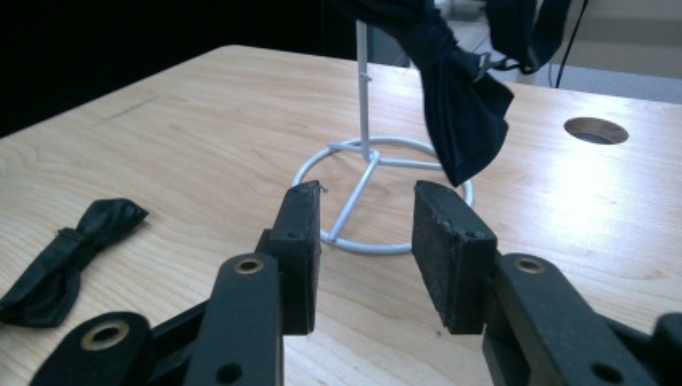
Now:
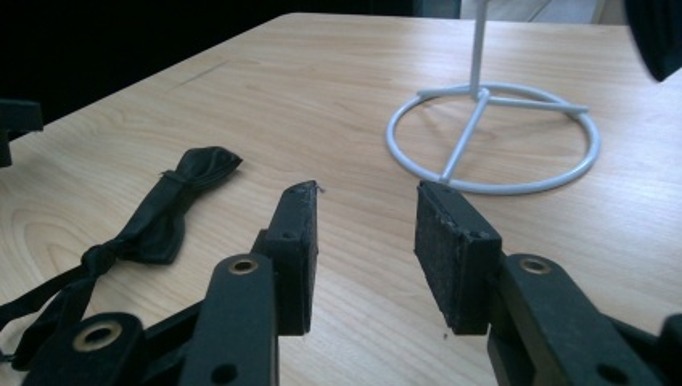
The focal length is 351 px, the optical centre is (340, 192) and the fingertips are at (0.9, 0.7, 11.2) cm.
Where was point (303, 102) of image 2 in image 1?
[222, 147]
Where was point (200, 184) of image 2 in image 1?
[102, 238]
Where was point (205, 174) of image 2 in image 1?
[107, 228]
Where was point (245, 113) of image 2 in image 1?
[164, 157]
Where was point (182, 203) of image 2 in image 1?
[79, 260]
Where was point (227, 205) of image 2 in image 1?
[128, 260]
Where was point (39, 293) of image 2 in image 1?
out of view
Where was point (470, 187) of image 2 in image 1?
[354, 246]
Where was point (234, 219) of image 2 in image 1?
[131, 276]
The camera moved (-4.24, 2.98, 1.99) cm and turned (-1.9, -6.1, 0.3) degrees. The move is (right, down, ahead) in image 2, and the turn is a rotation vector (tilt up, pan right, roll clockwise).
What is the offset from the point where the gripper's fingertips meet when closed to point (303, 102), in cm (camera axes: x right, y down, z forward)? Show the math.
Match in image 1: (222, 147)
Lens distortion: small
Corrected for the turn = (222, 147) rotated by (1.9, 6.1, -0.3) degrees = (262, 137)
Parallax in x = 262 - 303 = -41 px
Pixels from centre = 262 - 340 = -78 px
Depth = (focal length × move right - pixels from centre × move ahead) / parallax = (351 × (-4.24) - (-78) × 1.99) / (-41) = (-1488.24 - (-155.22)) / (-41) = -1333.02 / (-41) = 32.5 cm
Right of the camera = (x - centre x) × depth / focal length = (303 - 340) × 32.5 / 351 = -3.4 cm
Down from the camera = (y - centre y) × depth / focal length = (102 - 192) × 32.5 / 351 = -8.3 cm
From the fingertips = (right, down, depth) - fingertips = (-3.4, -8.3, 32.5) - (0.9, 0.7, 11.2) = (-4.3, -9.0, 21.3) cm
Is that point where the fingertips would close? no
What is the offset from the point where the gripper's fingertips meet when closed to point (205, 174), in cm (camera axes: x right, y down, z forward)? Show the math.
Match in image 1: (107, 228)
Lens distortion: small
Corrected for the turn = (107, 228) rotated by (1.9, 6.1, -0.3) degrees = (158, 215)
Parallax in x = 158 - 205 = -47 px
Pixels from centre = 158 - 340 = -182 px
Depth = (focal length × move right - pixels from centre × move ahead) / parallax = (351 × (-4.24) - (-182) × 1.99) / (-47) = (-1488.24 - (-362.18)) / (-47) = -1126.06 / (-47) = 24.0 cm
Right of the camera = (x - centre x) × depth / focal length = (205 - 340) × 24.0 / 351 = -9.2 cm
Down from the camera = (y - centre y) × depth / focal length = (174 - 192) × 24.0 / 351 = -1.2 cm
From the fingertips = (right, down, depth) - fingertips = (-9.2, -1.2, 24.0) - (0.9, 0.7, 11.2) = (-10.1, -1.9, 12.8) cm
Is that point where the fingertips would close? no
